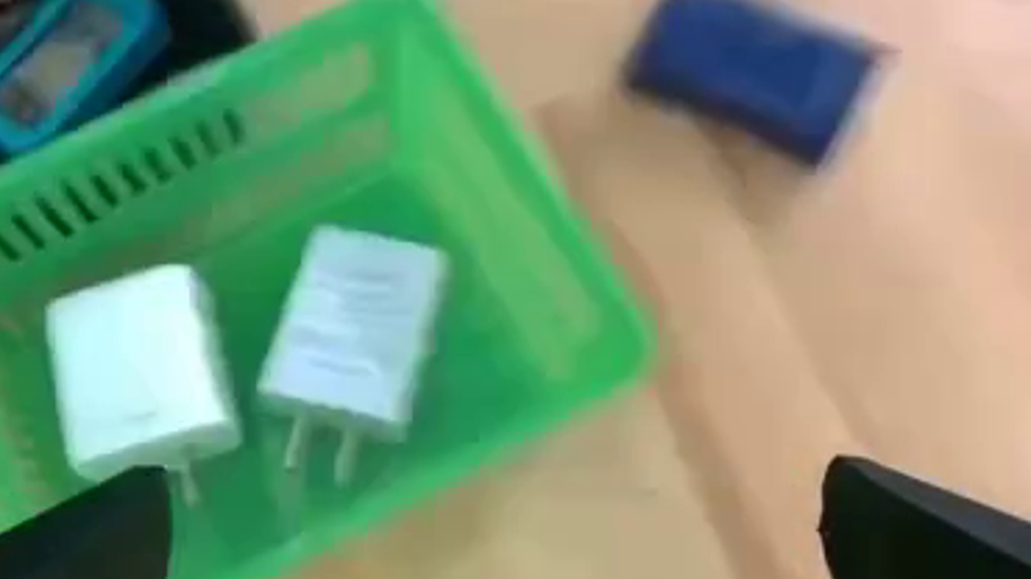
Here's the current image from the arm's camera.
(1) Of the two ends of the x-interval covering the white adapter at (x=146, y=410) and the blue block at (x=734, y=59), which, right or left, is set by the white adapter at (x=146, y=410)?
Solution: left
(2) If the items were listed from top to bottom as they appear in the image, would the white adapter at (x=146, y=410) come after the blue block at (x=734, y=59)?
Solution: yes
(3) If a loop walks image rows from top to bottom, which of the white adapter at (x=146, y=410) or the blue clock at (x=90, y=43) does it hit first?
Solution: the blue clock
(4) If the blue block at (x=734, y=59) were slid straight up to the top edge of the photo, would it still be in the left half?
Solution: no
(5) Which side of the image centre has room free of the white adapter at (x=146, y=410), right or left?
Solution: right
